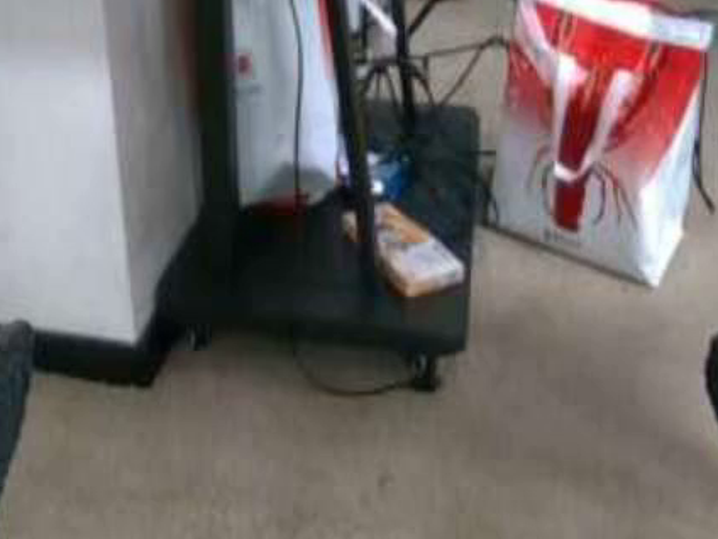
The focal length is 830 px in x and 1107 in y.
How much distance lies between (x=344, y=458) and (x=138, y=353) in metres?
0.29

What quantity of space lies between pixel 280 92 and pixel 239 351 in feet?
0.90

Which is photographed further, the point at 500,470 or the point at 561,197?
the point at 561,197

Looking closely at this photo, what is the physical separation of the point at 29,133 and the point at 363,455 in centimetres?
49.7

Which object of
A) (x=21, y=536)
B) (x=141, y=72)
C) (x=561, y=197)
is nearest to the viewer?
(x=21, y=536)

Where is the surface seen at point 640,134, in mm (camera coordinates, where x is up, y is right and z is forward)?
(145, 405, 1238)

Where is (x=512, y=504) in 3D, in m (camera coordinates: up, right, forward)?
(-0.200, 0.170, 0.942)

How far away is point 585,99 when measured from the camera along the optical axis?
4.143 feet

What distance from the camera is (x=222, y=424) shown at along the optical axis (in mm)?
1026

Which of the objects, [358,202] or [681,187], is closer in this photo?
[358,202]

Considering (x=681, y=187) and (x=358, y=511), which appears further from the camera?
(x=681, y=187)

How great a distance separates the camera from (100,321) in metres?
1.05

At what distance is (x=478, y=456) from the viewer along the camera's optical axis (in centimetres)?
99.9

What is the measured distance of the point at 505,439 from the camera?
3.374 ft

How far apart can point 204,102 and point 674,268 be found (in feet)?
2.56

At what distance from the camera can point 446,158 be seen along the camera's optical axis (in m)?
1.44

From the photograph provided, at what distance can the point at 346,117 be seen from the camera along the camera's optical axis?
1036 millimetres

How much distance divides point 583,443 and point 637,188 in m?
0.37

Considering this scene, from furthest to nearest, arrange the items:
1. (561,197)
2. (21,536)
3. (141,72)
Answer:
1. (561,197)
2. (141,72)
3. (21,536)

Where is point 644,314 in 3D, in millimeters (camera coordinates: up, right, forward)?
(-52, 419, 1257)

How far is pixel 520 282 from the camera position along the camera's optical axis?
1.31 metres

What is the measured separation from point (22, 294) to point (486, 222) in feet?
2.54

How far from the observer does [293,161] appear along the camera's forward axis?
46.29 inches
